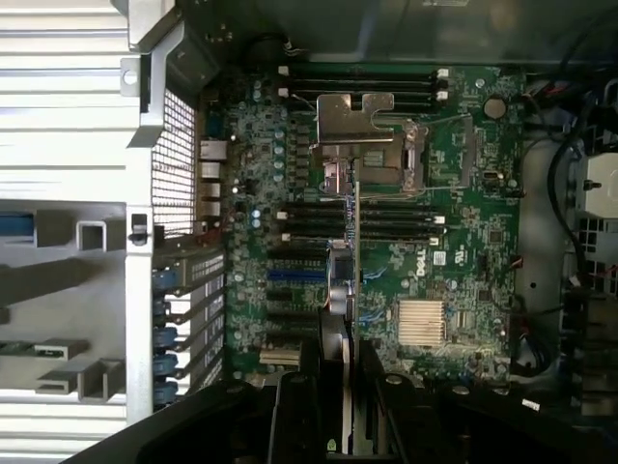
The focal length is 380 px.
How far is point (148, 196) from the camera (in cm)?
22.7
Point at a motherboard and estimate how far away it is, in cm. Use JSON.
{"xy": [440, 193], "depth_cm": 36.5}
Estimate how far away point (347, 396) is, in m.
0.129
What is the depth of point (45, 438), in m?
0.418
